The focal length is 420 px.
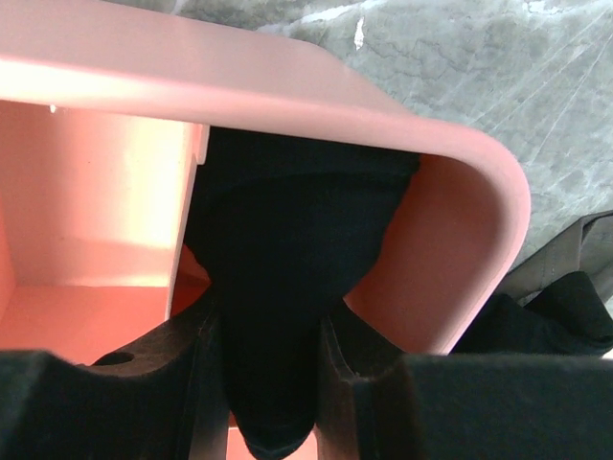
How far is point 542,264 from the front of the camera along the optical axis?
22.6cm

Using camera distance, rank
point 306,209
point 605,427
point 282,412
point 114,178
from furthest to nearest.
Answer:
point 114,178 → point 282,412 → point 306,209 → point 605,427

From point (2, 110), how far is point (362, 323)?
12.2 cm

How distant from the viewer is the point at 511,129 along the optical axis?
173 millimetres

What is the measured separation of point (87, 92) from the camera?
0.051m

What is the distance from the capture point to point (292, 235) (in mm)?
95

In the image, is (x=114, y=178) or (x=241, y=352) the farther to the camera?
(x=114, y=178)

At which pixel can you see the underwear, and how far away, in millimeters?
(291, 220), 94 millimeters

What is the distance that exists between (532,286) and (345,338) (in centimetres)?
18.4

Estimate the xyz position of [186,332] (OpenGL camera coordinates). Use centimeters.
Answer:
(-2.6, -2.2, -8.8)

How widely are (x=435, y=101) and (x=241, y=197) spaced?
98mm

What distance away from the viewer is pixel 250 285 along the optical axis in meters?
0.100

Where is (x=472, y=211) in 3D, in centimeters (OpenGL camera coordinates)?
(3.7, 0.4, -9.4)

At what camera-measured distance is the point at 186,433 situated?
0.065 m

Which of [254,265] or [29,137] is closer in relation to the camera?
[254,265]

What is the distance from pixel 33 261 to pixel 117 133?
2.51 inches

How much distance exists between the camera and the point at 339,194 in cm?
9.4

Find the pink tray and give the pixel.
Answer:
(262, 86)

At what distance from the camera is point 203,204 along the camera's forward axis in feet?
0.310
